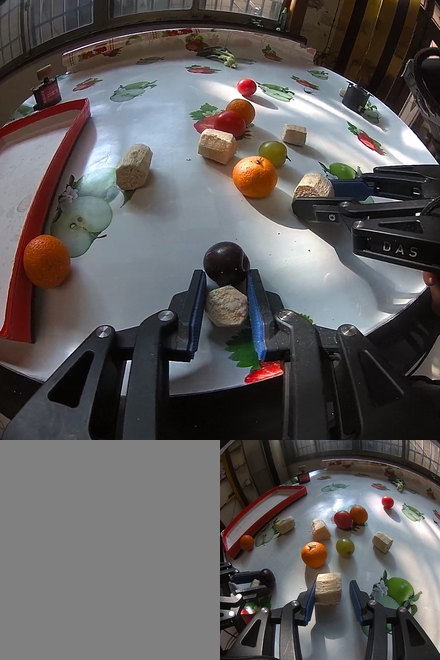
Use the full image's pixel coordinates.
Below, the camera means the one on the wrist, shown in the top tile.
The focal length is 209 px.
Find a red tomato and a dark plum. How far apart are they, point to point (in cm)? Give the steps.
Red tomato: at (229, 123), depth: about 20.1 cm
Dark plum: at (225, 263), depth: about 11.3 cm
Gap across the image: about 12.6 cm
Depth gap = 20.1 - 11.3 = 8.8 cm
Total distance = sqrt(gap across the image^2 + depth gap^2) = sqrt(12.6^2 + 8.8^2) = 15.4 cm
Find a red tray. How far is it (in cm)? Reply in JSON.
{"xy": [76, 135], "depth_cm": 18.7}
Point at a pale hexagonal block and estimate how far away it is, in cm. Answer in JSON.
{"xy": [225, 305], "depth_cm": 10.4}
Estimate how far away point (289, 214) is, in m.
0.169
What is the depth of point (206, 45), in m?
0.487
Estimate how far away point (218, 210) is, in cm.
16.2
